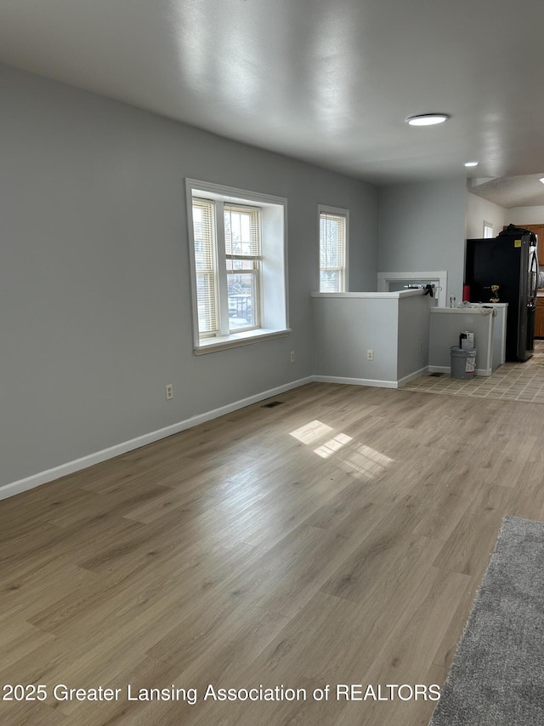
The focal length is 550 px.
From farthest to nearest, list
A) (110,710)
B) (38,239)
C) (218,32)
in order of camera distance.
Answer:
(38,239), (218,32), (110,710)

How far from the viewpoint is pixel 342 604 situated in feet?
7.10

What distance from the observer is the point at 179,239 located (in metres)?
4.42

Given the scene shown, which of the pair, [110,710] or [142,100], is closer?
[110,710]

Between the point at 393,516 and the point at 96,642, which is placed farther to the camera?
the point at 393,516

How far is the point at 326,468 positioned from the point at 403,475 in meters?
0.49

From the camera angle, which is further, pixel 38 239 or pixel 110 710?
pixel 38 239

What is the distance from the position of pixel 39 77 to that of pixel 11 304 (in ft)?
4.46

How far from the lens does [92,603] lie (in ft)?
7.27

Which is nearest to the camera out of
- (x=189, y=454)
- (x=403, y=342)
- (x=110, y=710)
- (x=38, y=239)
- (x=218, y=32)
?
(x=110, y=710)

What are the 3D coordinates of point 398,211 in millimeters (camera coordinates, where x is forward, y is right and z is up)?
(7930, 1818, 2179)

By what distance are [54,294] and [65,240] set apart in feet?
1.15

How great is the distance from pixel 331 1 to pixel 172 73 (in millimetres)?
1191

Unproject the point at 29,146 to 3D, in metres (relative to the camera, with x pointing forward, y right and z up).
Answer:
(3.24, -1.43, 1.27)

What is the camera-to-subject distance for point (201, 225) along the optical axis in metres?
4.93

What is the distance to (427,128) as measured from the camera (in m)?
4.70

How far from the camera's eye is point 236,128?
14.9 feet

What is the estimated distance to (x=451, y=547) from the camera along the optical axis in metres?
2.58

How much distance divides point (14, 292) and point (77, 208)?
724 mm

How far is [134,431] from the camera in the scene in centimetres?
414

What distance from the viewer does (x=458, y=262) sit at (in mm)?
7602

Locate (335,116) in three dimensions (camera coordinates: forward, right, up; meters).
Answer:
(4.25, 0.49, 1.90)

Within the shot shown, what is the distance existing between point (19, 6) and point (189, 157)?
2.10 meters
